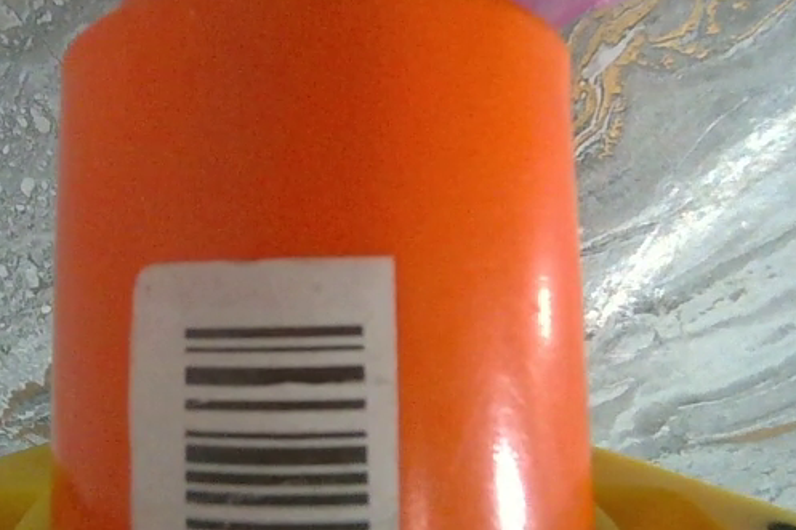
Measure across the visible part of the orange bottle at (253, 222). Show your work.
Actual size ≈ 5.6 cm
Opposite edges: (58, 222), (577, 222)
Apparent size = 577 − 58 = 519 px
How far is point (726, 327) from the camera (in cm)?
12.1
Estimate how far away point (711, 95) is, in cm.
10.5
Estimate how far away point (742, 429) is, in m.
0.130
